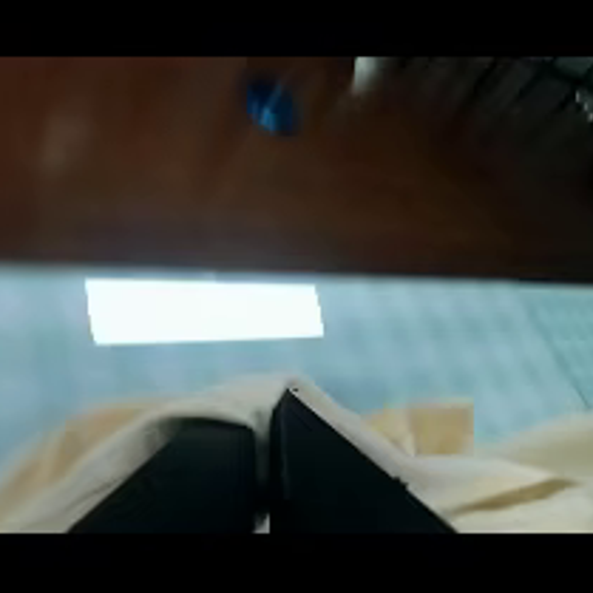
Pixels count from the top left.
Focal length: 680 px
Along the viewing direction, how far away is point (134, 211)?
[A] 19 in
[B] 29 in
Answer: B
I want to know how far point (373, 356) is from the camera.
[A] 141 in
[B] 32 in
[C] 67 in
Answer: B
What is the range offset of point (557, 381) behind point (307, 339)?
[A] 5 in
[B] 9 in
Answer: B
